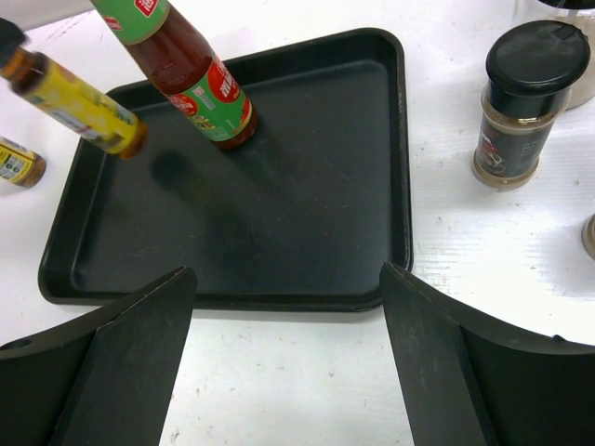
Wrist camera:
To be level with the yellow-labelled bottle located at [38, 78], the gripper must still advance 172 millimetres.
In this image, the black cap located at [540, 58] sits on the gripper's right.
The fingertips would come level with the red-sauce bottle located at [172, 53] after a forward move of 171 millimetres.
Centering the tool tip on the red-sauce bottle located at [172, 53] calls for a sideways translation of 81 millimetres left.
The TCP must translate sideways to align with the yellow-labelled bottle located at [38, 78], by 184 millimetres left.
